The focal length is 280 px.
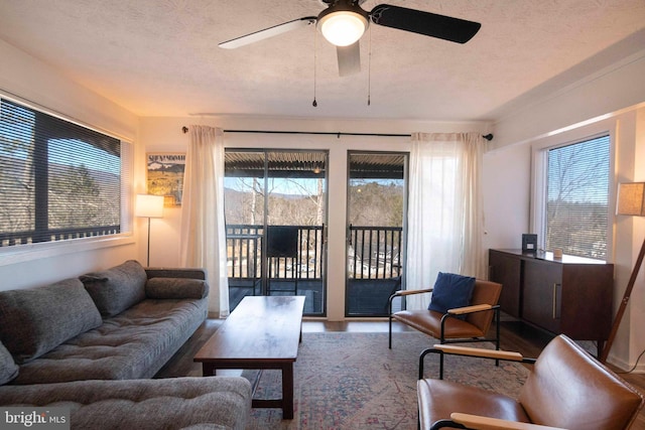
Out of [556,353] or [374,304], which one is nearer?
[556,353]

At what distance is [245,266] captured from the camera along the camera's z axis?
13.0 feet

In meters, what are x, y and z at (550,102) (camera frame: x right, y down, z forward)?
(2.21, -1.09, 2.72)

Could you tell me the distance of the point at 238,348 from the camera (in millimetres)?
1847

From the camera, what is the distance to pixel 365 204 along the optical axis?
12.1 feet

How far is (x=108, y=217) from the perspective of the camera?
10.0 ft

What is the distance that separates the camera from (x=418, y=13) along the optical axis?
123 centimetres

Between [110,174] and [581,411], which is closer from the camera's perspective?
[581,411]

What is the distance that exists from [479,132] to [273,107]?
2539 millimetres

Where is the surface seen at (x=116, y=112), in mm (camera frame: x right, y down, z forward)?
(-2288, -1141, 3119)

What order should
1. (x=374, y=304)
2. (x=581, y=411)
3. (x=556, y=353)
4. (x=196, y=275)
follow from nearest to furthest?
(x=581, y=411)
(x=556, y=353)
(x=196, y=275)
(x=374, y=304)

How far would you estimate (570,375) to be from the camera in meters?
1.24

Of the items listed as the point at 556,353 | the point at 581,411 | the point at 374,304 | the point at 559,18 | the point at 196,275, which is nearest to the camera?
the point at 581,411

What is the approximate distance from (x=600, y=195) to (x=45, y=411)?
4.41m

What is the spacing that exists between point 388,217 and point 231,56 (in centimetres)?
254

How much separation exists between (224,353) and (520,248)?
11.9ft

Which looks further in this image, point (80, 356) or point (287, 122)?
point (287, 122)

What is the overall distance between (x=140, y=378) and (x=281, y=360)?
922 millimetres

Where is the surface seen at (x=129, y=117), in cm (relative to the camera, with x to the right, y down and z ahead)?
(-230, -116, 334)

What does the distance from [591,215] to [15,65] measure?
17.0ft

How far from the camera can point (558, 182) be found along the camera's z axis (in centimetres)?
331

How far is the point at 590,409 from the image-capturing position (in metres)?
1.08

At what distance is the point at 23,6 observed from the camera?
1.63 m
